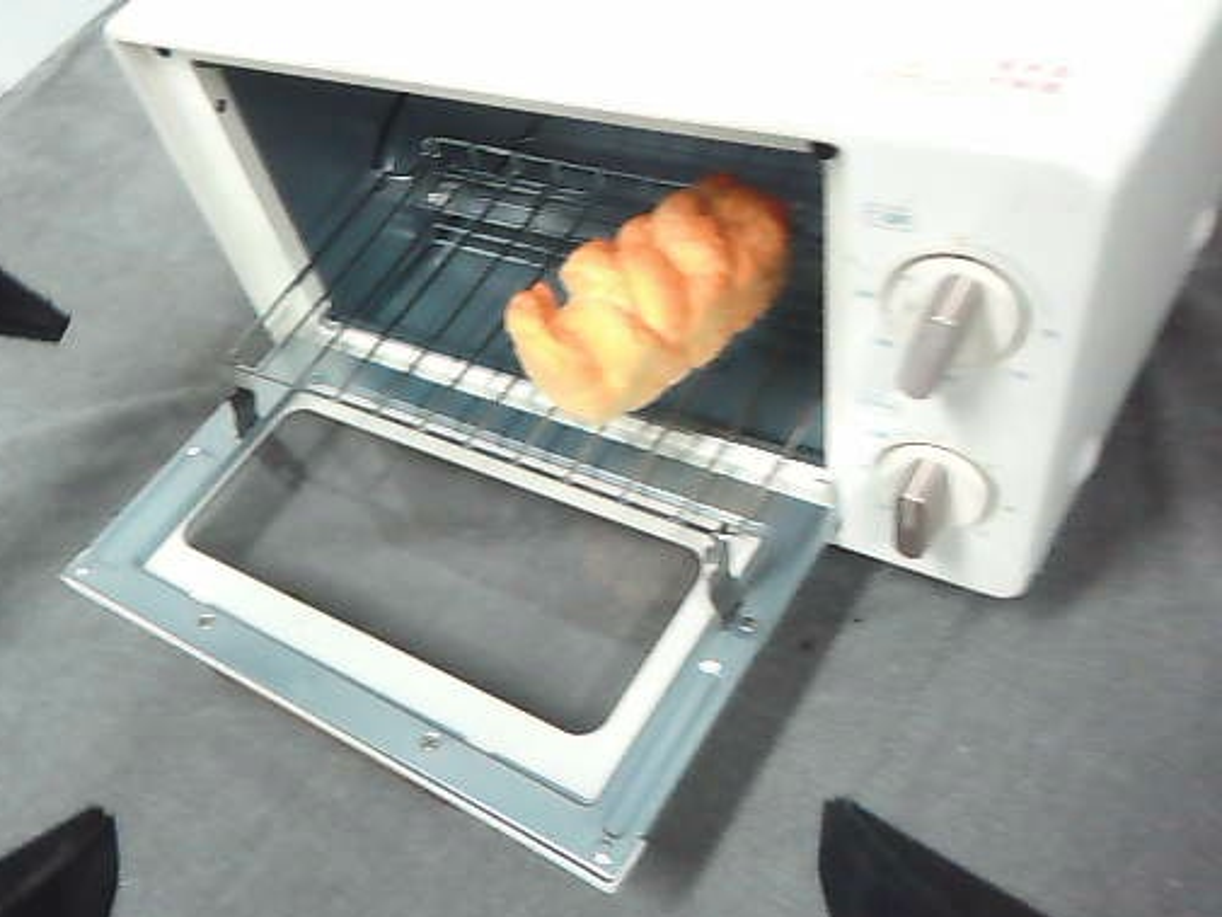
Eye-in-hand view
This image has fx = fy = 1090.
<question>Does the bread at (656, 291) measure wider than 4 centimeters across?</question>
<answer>Yes</answer>
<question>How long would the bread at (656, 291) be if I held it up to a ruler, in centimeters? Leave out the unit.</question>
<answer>10</answer>
